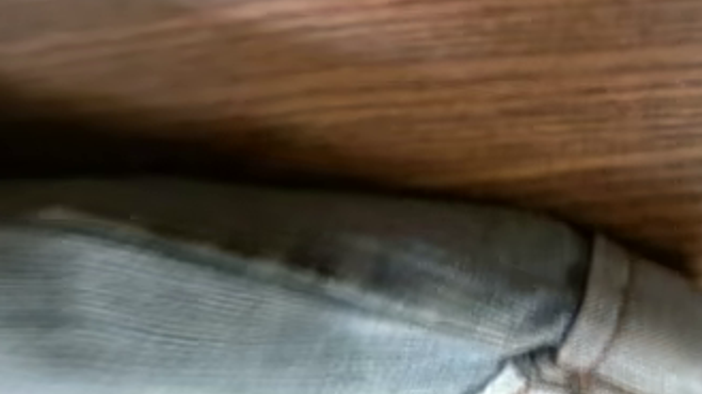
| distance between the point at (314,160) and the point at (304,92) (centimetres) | 1.3 |
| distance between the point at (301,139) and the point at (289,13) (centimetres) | 2.3 |
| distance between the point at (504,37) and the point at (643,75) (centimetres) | 2.1 |
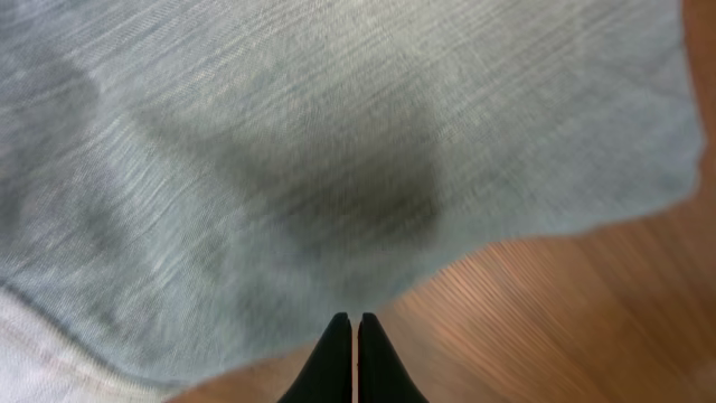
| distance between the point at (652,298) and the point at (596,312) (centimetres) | 5.1 |
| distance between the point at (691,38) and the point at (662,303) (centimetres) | 18.6 |
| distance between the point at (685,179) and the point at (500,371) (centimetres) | 16.9 |
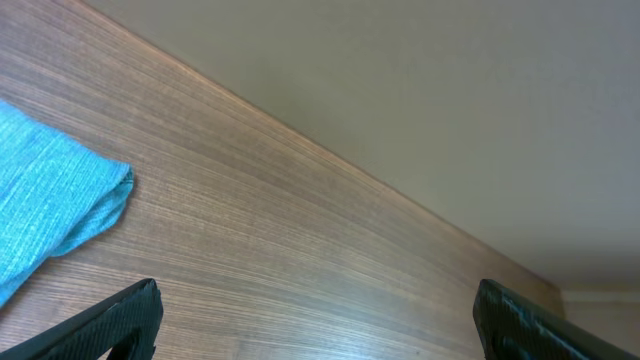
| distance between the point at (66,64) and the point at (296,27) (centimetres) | 23.1 |
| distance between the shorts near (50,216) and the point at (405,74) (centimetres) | 34.3 |
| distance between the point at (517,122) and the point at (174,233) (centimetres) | 40.5 |
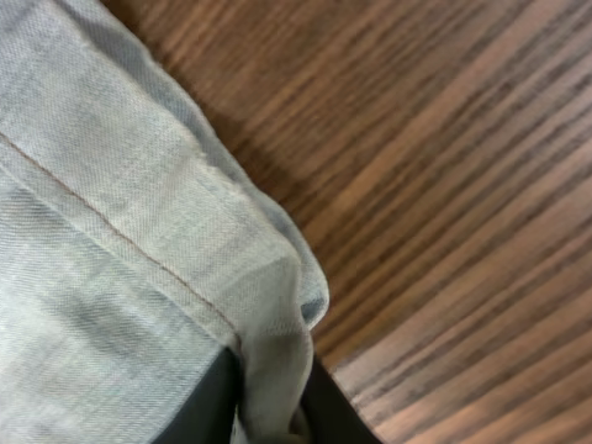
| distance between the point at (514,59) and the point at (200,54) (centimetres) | 5.7 |
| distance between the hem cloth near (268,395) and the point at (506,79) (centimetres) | 7.3 |
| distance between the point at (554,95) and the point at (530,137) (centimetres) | 0.8 |
